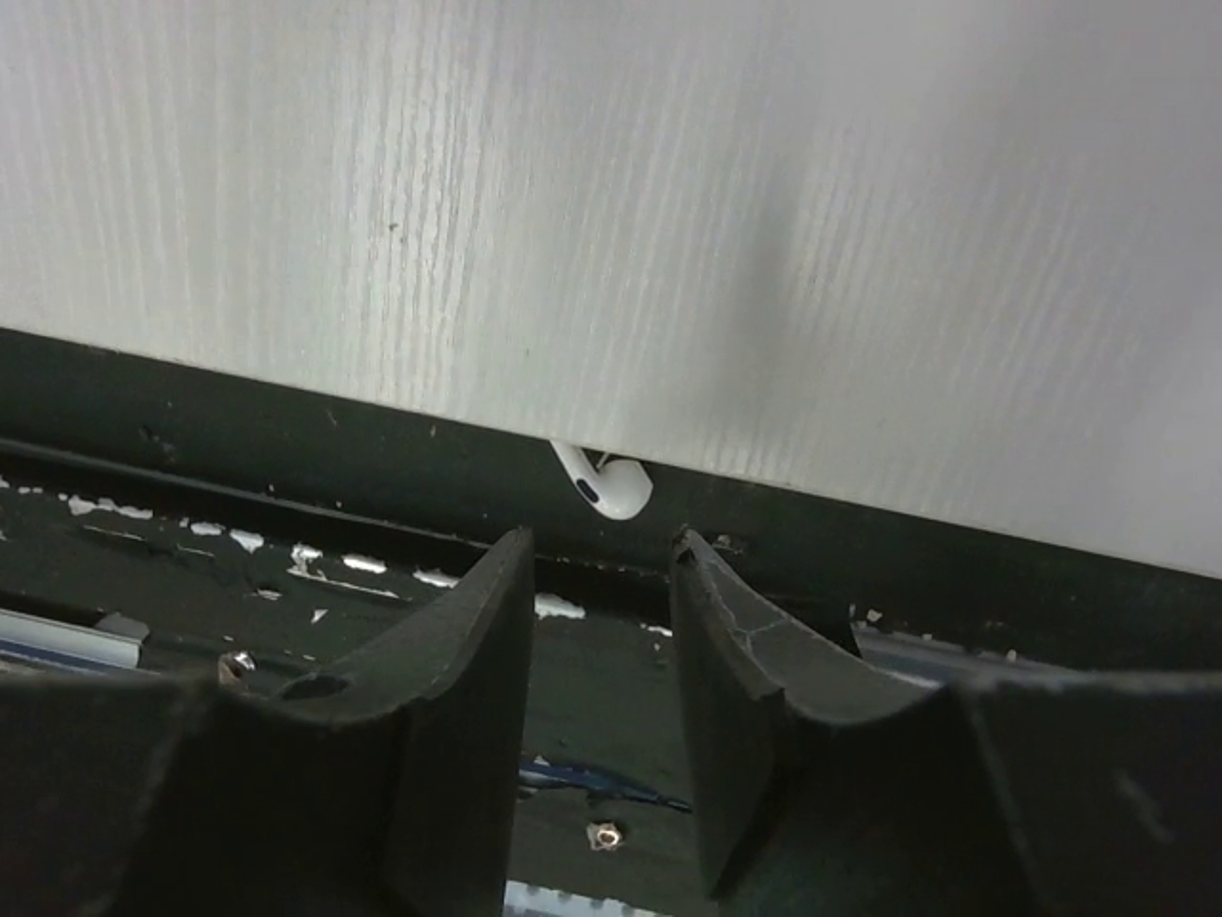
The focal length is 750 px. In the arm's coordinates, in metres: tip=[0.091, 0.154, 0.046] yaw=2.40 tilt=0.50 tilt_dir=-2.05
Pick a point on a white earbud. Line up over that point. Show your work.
White earbud: pixel (617, 488)
Where the gripper would land: (625, 465)
Gap right in the picture: about -0.003 m
Gap up in the picture: about -0.011 m
Picture right, in the arm's axes = (cos(yaw), sin(yaw)) = (cos(2.40), sin(2.40)) = (-0.737, 0.675)
Picture up, in the arm's axes = (-sin(yaw), cos(yaw)) = (-0.675, -0.737)
Move = gap right * picture right + gap up * picture up = -0.003 * (-0.737, 0.675) + (-0.011) * (-0.675, -0.737) = (0.010, 0.006) m
Target = tip + move = (0.091, 0.154) + (0.010, 0.006) = (0.101, 0.160) m
Length of the move = sqrt(0.010^2 + 0.006^2) = 0.012 m
Lined up already (within 0.02 m)? 0.012 < 0.02, so yes
